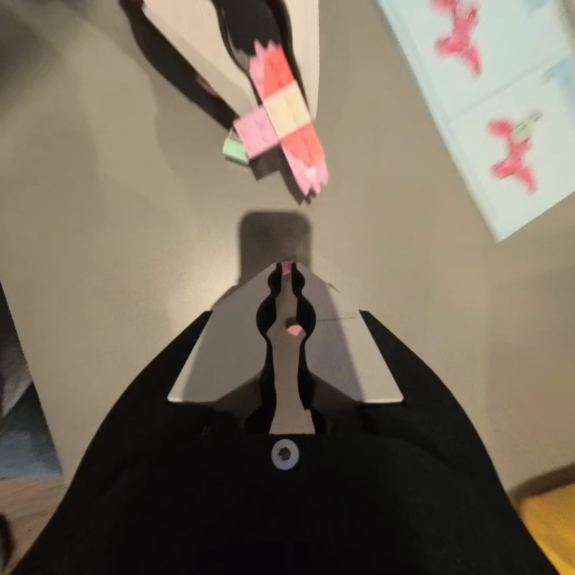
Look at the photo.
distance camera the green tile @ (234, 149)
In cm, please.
About 14.6 cm from the camera.
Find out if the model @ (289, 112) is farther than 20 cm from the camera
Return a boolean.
false
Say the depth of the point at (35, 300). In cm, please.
Approximately 14.7 cm.
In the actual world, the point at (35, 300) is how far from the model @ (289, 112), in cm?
I get 18.1 cm.
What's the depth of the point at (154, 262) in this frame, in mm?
It's 154 mm away.
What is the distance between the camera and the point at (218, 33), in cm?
Its depth is about 9.3 cm.
